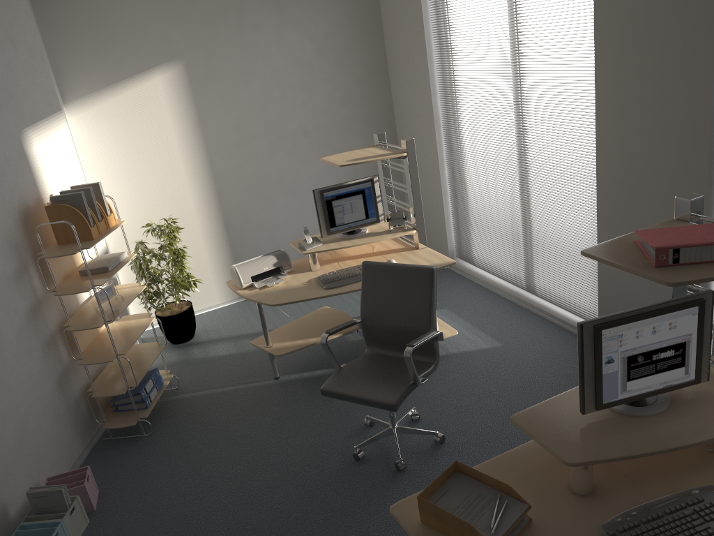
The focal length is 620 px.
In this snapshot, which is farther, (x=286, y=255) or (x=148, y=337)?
(x=148, y=337)

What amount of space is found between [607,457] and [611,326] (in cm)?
44

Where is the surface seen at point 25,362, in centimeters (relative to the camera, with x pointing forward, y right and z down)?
(368, -198, 56)

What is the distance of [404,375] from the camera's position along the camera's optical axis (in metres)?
3.46

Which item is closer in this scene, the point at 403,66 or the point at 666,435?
the point at 666,435

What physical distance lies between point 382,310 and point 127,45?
10.9 feet

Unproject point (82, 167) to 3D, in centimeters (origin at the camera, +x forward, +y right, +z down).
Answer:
(497, -221, -80)

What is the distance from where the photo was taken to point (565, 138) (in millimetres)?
4251

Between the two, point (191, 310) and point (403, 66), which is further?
point (403, 66)

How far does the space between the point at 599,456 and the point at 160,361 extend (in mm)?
4014

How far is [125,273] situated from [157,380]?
1.56 m

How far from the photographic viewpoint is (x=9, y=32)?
3.93 metres

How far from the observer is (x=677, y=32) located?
10.4ft

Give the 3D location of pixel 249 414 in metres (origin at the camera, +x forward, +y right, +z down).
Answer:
(4.30, -0.74, 1.02)

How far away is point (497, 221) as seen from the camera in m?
5.27

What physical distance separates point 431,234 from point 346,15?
227cm

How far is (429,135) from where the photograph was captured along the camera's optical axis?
5.79 metres

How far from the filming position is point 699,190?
3308mm

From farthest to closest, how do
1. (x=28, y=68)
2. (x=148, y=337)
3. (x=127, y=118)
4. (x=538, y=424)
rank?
(x=148, y=337)
(x=127, y=118)
(x=28, y=68)
(x=538, y=424)

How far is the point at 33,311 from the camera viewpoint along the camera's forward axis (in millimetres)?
3816

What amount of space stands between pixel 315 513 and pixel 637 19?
318 cm

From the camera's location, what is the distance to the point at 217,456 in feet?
12.8

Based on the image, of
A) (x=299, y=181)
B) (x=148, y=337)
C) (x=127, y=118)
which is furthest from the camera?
(x=299, y=181)
